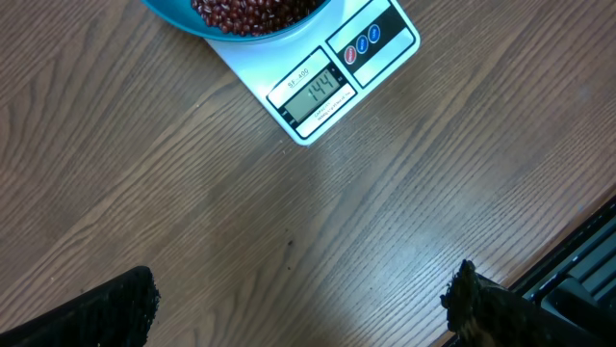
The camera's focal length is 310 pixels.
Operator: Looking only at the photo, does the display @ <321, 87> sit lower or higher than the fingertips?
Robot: Higher
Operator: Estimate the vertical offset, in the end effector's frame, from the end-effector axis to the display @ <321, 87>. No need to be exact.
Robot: 17 millimeters up
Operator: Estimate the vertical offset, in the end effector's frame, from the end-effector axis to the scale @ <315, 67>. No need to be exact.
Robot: 34 millimeters up
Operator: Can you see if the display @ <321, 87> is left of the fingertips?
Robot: No
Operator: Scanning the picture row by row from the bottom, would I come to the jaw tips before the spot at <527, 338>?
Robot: No
